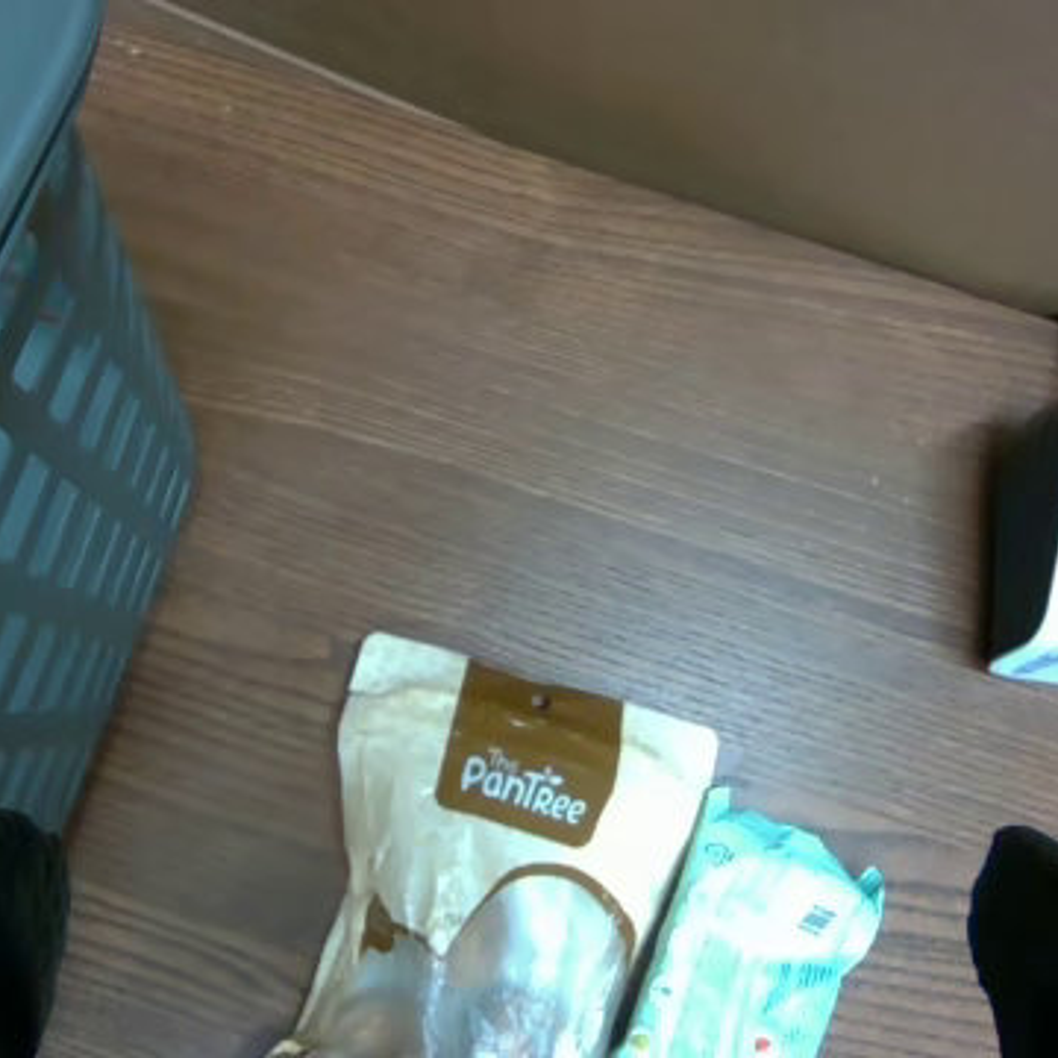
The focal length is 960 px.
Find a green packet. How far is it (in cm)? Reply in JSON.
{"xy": [774, 921], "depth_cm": 37.4}
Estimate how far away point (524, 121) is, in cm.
45.8
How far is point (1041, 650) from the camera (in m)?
0.380
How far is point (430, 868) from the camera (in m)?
0.354
